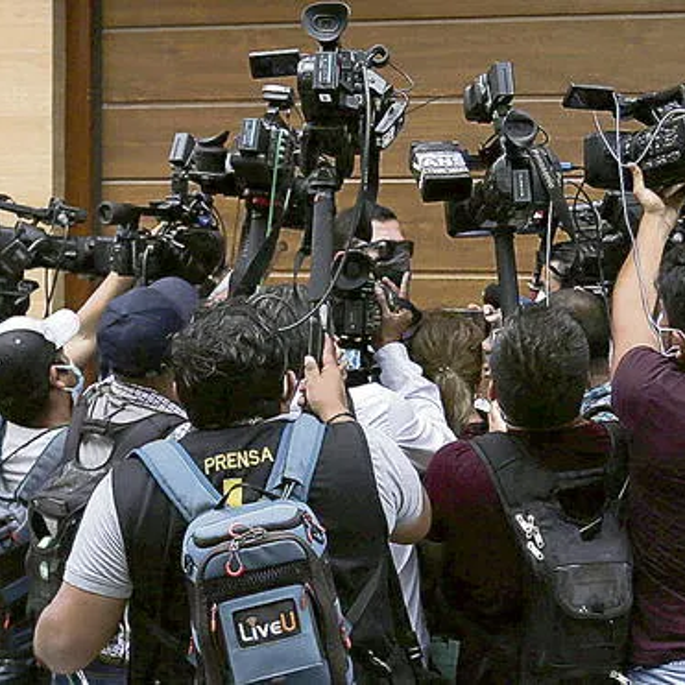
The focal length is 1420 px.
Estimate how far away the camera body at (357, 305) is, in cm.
345.5
